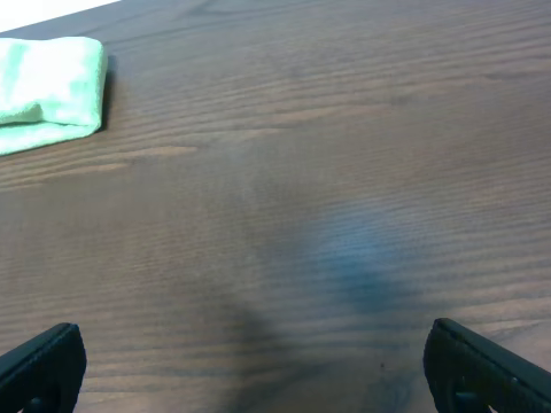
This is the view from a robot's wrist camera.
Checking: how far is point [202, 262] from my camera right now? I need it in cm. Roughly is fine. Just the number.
24

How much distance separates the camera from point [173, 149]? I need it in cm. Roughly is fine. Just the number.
31

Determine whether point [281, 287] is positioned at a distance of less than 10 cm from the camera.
nope

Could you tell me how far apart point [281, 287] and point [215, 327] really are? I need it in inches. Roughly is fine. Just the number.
2

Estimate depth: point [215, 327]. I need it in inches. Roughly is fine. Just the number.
8

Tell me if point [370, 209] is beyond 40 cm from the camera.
nope

